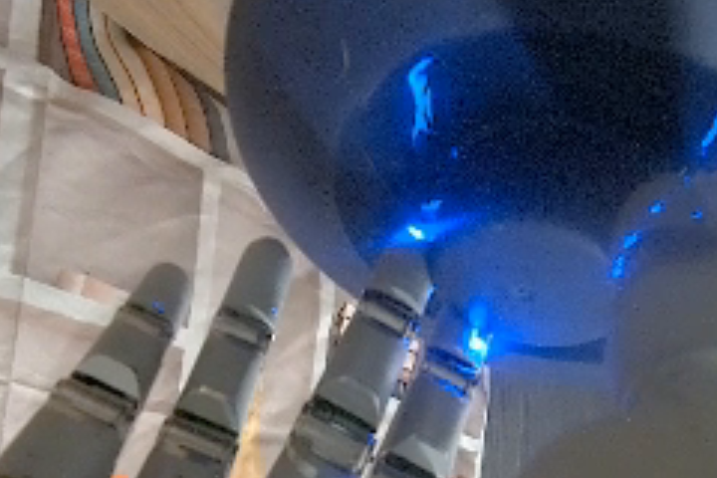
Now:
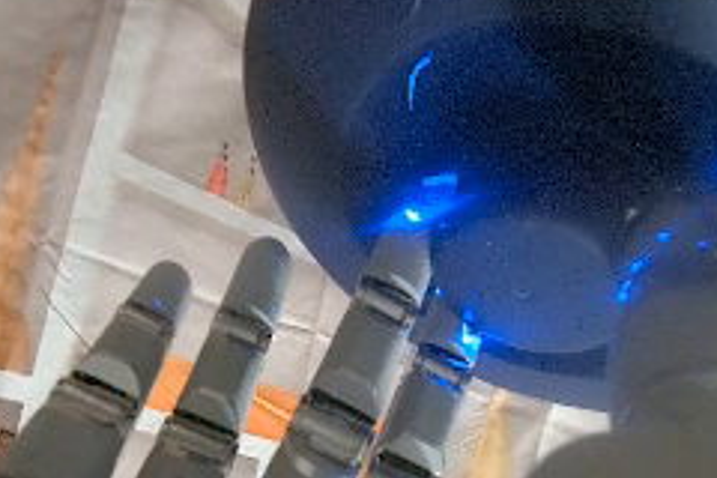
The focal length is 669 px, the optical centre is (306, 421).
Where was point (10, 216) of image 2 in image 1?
out of view
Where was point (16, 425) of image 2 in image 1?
out of view
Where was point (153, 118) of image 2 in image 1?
out of view
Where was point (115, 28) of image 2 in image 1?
out of view
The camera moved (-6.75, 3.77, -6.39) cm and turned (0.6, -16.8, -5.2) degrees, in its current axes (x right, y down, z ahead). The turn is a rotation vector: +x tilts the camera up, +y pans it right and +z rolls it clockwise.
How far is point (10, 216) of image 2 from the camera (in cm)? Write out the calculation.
Same point in image 1: out of view, so can't triangulate
Depth by eye: about 43.6 cm
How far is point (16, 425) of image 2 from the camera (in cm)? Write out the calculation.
Same point in image 1: out of view, so can't triangulate
Depth by eye: about 44.5 cm
